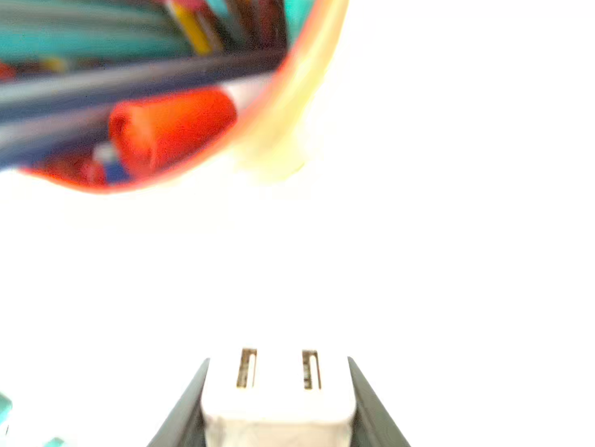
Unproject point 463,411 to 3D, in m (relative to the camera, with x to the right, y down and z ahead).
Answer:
(0.125, 0.132, 0.215)

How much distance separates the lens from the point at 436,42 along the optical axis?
18.0 cm

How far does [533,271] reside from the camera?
197 mm

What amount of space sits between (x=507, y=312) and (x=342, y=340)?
0.116 meters

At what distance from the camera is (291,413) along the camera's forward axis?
66 mm

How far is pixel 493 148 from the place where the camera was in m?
0.187

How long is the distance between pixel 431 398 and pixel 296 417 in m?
0.200

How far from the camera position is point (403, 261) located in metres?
0.202

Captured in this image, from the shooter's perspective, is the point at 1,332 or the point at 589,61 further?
the point at 1,332

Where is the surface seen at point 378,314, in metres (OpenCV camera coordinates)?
(0.060, 0.063, 0.209)

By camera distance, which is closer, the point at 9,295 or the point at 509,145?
the point at 509,145

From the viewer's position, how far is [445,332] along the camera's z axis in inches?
8.17

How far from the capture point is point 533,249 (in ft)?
0.640

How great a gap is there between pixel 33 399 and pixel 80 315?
105 mm

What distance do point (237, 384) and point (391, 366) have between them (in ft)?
0.590

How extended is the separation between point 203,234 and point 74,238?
11.5cm

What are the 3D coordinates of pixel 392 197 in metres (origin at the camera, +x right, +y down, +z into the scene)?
(0.066, -0.017, 0.195)

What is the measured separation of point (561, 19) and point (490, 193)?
0.102 metres

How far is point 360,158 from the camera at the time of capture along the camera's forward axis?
0.632 ft

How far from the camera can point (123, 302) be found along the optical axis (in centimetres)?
22.2
